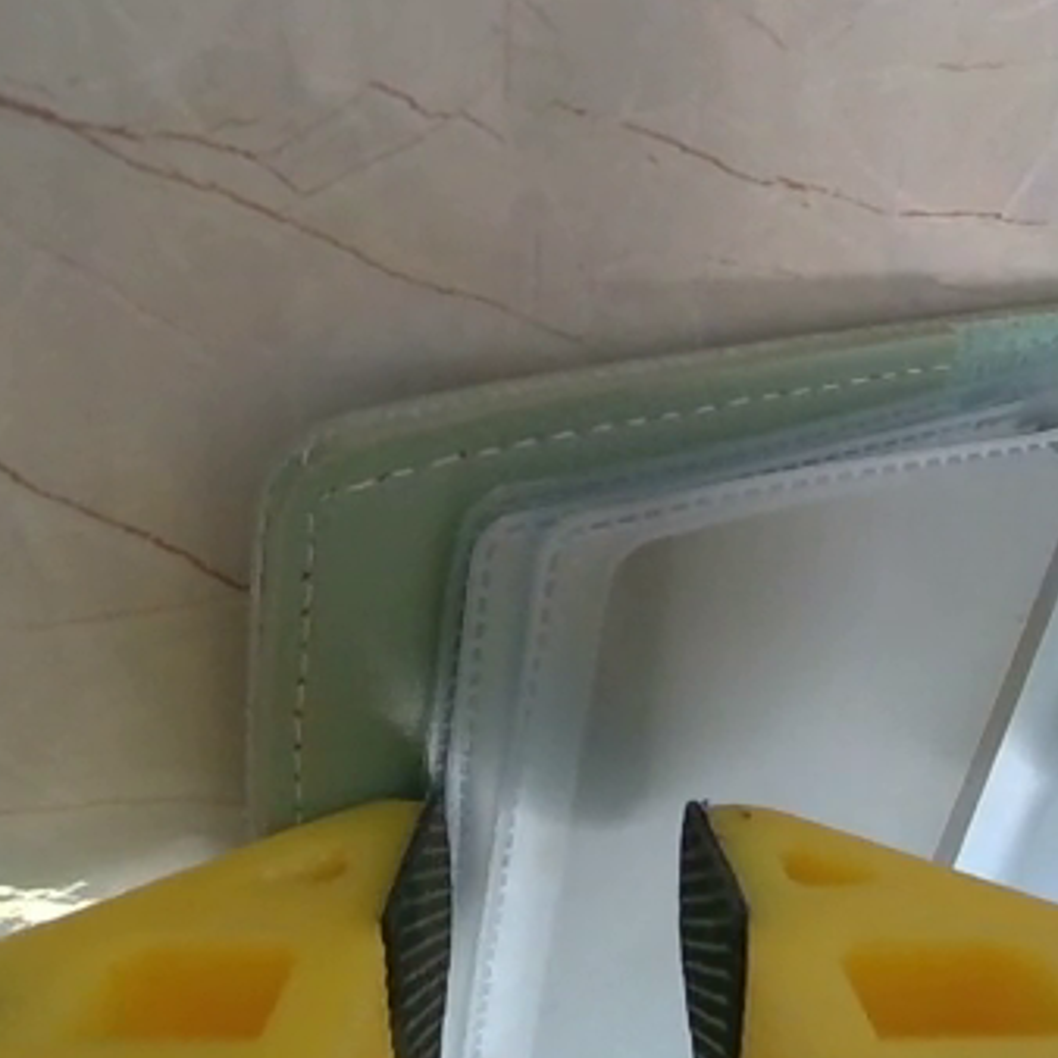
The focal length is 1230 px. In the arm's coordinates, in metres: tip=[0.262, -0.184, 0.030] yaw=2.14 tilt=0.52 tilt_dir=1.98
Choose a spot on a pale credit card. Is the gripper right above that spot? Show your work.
Pale credit card: pixel (827, 649)
Going straight down, the gripper lands at: (535, 819)
Error right in the picture ≈ 0.029 m
Error up in the picture ≈ 0.004 m
Picture right, in the arm's axes = (cos(yaw), sin(yaw)) = (cos(2.14), sin(2.14)) = (-0.539, 0.842)
Picture up, in the arm's axes = (-sin(yaw), cos(yaw)) = (-0.842, -0.539)
Move = error right × picture right + error up × picture up = 0.029 × (-0.539, 0.842) + 0.004 × (-0.842, -0.539) = (-0.019, 0.022) m
New position = tip + move = (0.262, -0.184) + (-0.019, 0.022) = (0.243, -0.162) m
Distance to move = √((-0.019)² + 0.022²) = 0.029 m
Lined up (within 0.02 m)? 0.029 ≥ 0.02, so no
